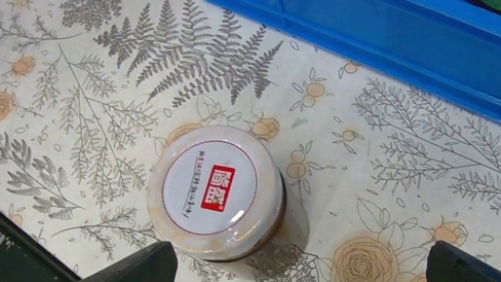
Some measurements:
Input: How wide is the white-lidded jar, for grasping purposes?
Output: 2.5 inches
